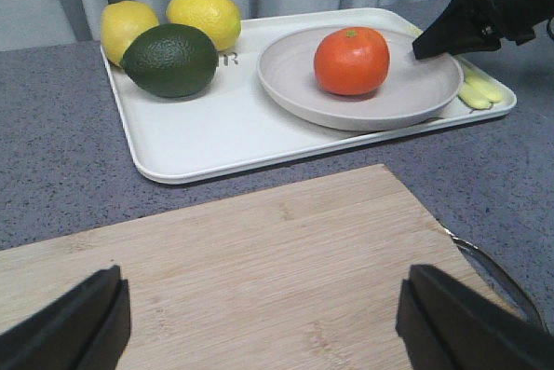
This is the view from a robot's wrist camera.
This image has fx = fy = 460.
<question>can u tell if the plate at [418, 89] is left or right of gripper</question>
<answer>right</answer>
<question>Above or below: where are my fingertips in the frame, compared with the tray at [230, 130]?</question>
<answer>below</answer>
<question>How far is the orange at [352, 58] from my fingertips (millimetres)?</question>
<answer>344 mm</answer>
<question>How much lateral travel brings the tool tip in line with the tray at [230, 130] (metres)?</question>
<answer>left: 0.026 m</answer>
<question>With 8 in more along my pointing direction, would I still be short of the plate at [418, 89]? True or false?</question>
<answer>true</answer>
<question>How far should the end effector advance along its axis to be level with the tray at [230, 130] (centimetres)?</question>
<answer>30.2 cm</answer>
